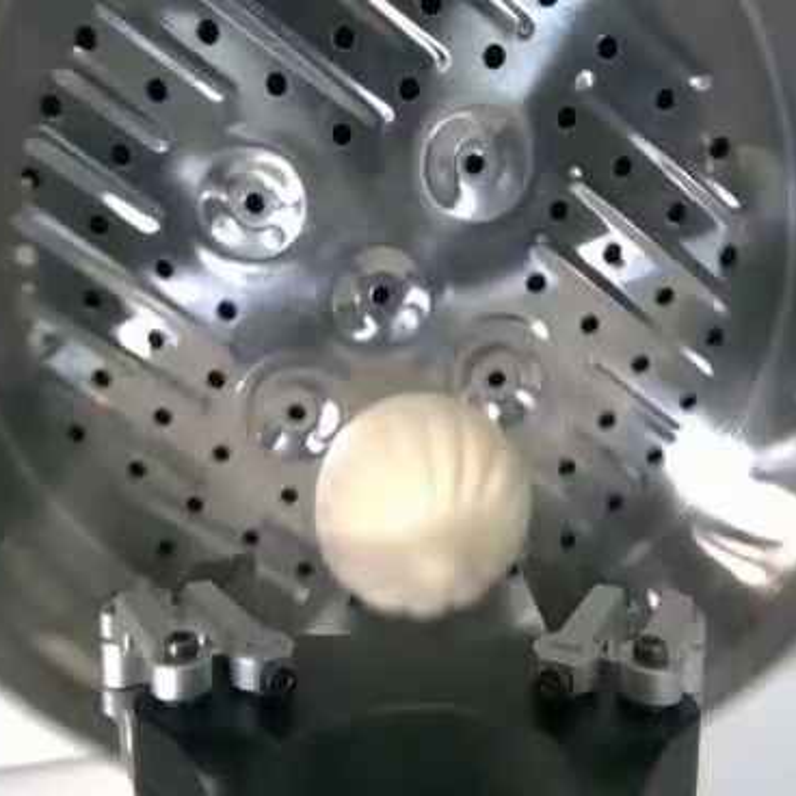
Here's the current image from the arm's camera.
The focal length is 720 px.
Quick check: width of the bun at [425, 505]?
70 millimeters
